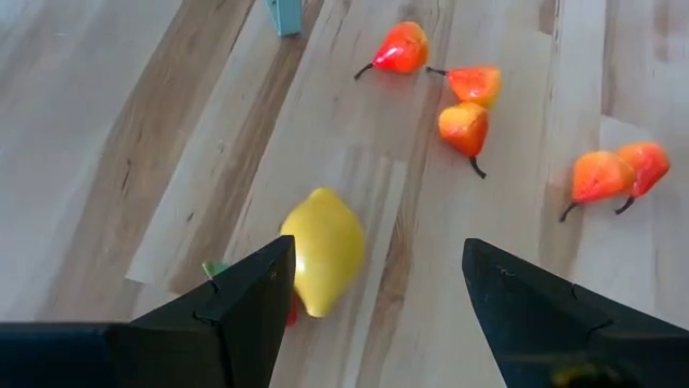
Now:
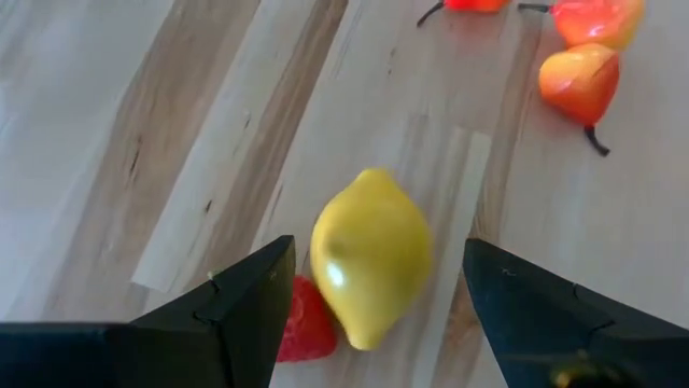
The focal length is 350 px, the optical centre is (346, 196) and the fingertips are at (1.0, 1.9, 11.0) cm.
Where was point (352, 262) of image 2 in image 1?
[311, 255]
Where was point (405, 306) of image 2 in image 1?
[346, 286]
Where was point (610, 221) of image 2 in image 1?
[487, 224]
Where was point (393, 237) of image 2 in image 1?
[338, 237]
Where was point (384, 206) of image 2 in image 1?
[332, 215]
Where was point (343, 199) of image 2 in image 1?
[303, 211]
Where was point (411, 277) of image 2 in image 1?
[351, 267]
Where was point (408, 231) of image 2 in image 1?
[348, 232]
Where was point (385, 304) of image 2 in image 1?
[333, 285]
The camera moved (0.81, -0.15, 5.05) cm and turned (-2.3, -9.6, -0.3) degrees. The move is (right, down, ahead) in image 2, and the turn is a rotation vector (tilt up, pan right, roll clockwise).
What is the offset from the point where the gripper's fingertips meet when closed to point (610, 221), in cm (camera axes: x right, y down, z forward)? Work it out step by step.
Same point in image 1: (487, 224)
Lens distortion: small
Corrected for the turn = (487, 224) rotated by (2.3, 9.6, 0.3) degrees = (560, 213)
Parallax in x = 560 - 610 = -50 px
Pixels from centre = 560 - 346 = 214 px
Depth = (focal length * move right - pixels from centre * move ahead) / parallax = (350 * 0.81 - 214 * 5.05) / (-50) = (283.5 - 1080.7) / (-50) = -797.2 / (-50) = 15.9 cm
Right of the camera ~ 12.2 cm
Down from the camera ~ 1.1 cm
Offset = (right, down, depth) - fingertips = (12.2, 1.1, 15.9) - (1.0, 1.9, 11.0) = (11.2, -0.8, 4.9) cm
Is that point where the fingertips would close? no
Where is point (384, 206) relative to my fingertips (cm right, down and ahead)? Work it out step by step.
Same point in image 1: (332, 215)
Lens distortion: small
Corrected for the turn = (332, 215) rotated by (2.3, 9.6, 0.3) degrees = (391, 201)
Parallax in x = 391 - 384 = 7 px, too small to triangulate
Depth by eye ~ 11.6 cm
Right of the camera = (x - centre x) * depth / focal length = (384 - 346) * 11.6 / 350 = 1.3 cm
Down from the camera = (y - centre y) * depth / focal length = (206 - 196) * 11.6 / 350 = 0.3 cm
Offset = (right, down, depth) - fingertips = (1.3, 0.3, 11.6) - (1.0, 1.9, 11.0) = (0.3, -1.6, 0.6) cm
Is that point where the fingertips would close? maybe
